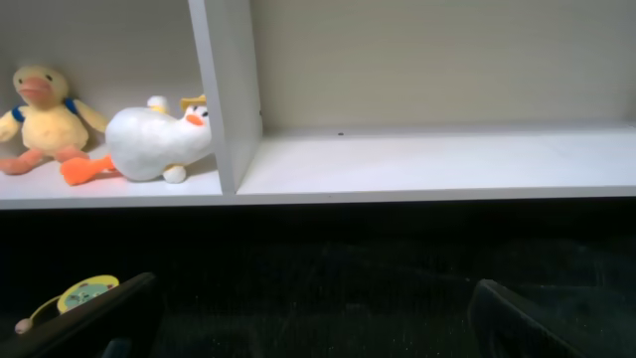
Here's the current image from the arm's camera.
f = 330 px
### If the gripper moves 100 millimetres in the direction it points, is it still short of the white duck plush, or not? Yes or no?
Yes

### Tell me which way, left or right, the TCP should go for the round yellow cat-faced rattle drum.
Left

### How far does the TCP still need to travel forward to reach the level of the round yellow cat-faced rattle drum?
158 millimetres

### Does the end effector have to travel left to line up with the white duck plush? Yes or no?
Yes

